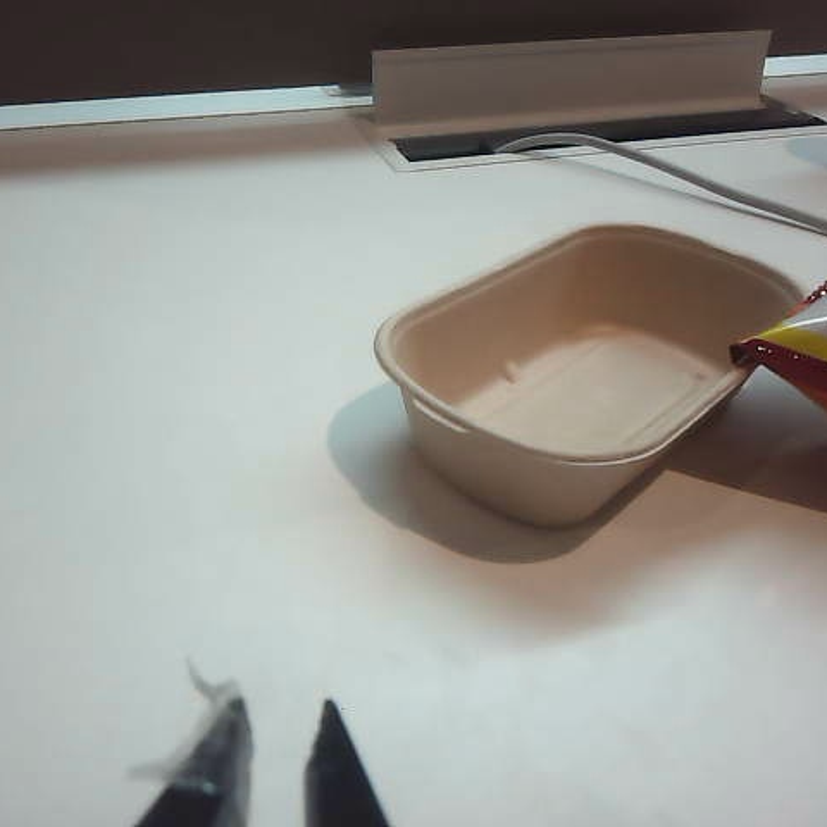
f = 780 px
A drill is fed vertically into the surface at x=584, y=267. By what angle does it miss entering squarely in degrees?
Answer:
71 degrees
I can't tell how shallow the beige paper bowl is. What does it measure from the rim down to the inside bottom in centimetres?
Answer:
4.6 cm
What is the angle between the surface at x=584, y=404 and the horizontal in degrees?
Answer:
1 degree
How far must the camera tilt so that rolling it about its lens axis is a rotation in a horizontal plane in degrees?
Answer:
53 degrees
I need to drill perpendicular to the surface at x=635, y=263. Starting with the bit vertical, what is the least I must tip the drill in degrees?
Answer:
69 degrees
